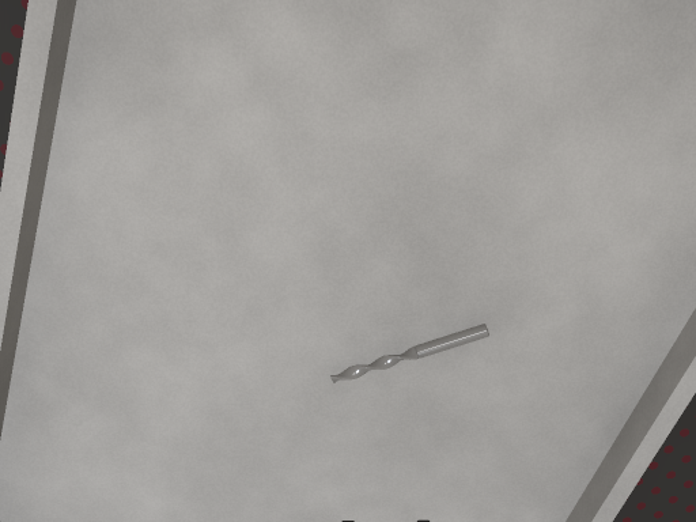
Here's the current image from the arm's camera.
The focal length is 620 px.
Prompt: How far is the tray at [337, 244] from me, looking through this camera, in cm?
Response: Its depth is about 19.5 centimeters.

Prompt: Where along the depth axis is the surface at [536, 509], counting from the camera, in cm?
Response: Somewhere near 23.3 centimeters.

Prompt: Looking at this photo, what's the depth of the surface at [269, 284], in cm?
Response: The surface at [269, 284] sits about 20.0 centimeters away.

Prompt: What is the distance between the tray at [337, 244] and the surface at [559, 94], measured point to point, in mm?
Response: Roughly 78 millimeters.

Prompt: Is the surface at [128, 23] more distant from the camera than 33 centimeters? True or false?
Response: false

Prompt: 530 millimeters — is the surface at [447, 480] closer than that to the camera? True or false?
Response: true

